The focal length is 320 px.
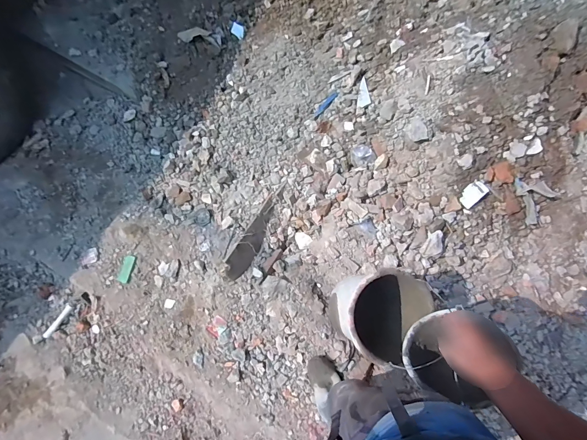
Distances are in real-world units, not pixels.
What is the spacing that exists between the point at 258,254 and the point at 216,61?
97.8cm

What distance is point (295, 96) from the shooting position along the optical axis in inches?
57.44

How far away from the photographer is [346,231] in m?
1.23

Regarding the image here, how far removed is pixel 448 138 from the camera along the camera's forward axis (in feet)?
3.60

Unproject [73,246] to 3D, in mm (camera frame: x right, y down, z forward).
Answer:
(-1036, 126, 1530)

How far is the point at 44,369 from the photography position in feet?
4.64

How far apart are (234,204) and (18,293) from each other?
1124 millimetres

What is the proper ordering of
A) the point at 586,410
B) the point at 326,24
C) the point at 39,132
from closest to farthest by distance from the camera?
1. the point at 586,410
2. the point at 326,24
3. the point at 39,132

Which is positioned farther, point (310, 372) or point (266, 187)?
point (266, 187)

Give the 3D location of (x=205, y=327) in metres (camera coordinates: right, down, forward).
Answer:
(-0.370, 0.456, 1.342)

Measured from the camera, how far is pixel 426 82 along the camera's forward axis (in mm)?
1198

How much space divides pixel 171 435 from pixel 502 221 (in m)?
1.52

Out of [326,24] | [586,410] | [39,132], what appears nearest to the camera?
[586,410]

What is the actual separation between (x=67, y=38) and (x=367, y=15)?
1.55m

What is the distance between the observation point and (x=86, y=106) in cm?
178.9

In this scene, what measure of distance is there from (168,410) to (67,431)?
43.9 cm

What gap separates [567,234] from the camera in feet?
3.51

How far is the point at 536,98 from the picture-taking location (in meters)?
1.05

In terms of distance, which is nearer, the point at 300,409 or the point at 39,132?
the point at 300,409

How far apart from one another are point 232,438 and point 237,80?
1.59 metres

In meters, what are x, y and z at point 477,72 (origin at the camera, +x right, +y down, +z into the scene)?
(0.651, -0.521, 1.141)

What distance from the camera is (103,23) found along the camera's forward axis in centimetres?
181.1

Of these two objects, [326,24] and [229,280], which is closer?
[229,280]
